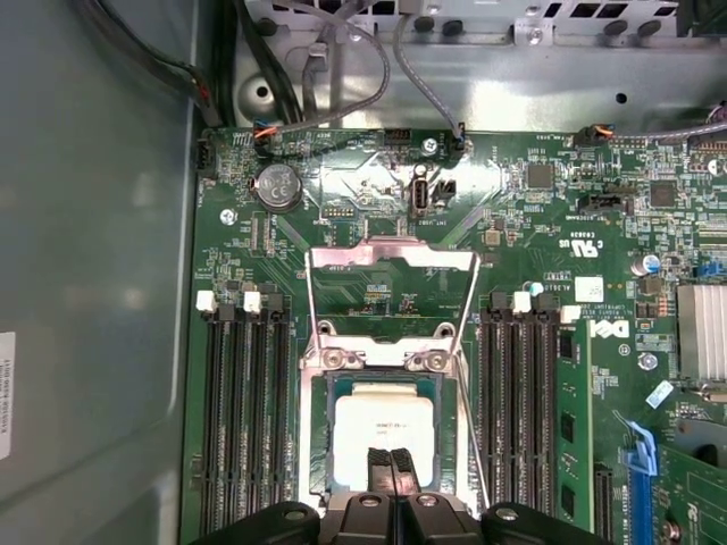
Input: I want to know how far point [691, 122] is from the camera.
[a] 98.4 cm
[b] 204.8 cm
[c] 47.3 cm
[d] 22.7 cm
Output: [d] 22.7 cm
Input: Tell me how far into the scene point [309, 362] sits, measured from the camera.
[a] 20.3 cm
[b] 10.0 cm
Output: [a] 20.3 cm
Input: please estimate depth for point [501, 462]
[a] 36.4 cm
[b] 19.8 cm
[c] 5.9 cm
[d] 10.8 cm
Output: [b] 19.8 cm
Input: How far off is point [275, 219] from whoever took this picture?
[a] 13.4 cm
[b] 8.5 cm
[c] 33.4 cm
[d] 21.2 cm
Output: [d] 21.2 cm
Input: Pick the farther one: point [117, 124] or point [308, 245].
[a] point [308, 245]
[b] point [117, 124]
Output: [a] point [308, 245]
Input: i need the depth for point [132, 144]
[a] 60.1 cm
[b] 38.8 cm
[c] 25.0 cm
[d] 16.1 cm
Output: [d] 16.1 cm
